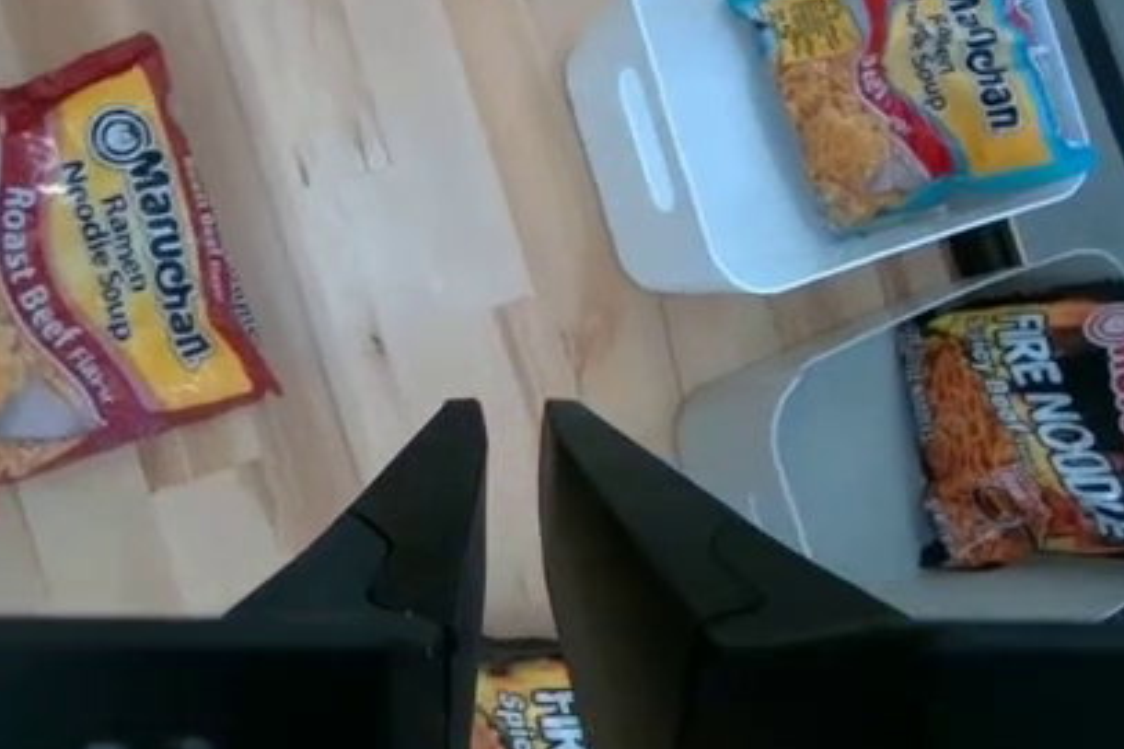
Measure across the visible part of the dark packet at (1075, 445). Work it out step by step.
True size ~ 11.3 cm
Endpoints: (1057, 290), (1089, 556)
Apparent size = sqrt((1089 - 1057)**2 + (556 - 290)**2) = 268 px
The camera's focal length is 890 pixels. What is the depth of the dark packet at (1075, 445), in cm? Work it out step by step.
Distance = focal length * true size / apparent size = 890 * 11.3 / 268 = 37.5 cm
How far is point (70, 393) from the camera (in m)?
0.30
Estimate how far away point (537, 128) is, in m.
0.40
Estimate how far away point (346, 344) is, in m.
0.37
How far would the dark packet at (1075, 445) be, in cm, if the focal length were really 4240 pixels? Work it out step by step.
Distance = focal length * true size / apparent size = 4240 * 11.3 / 268 = 178.8 cm
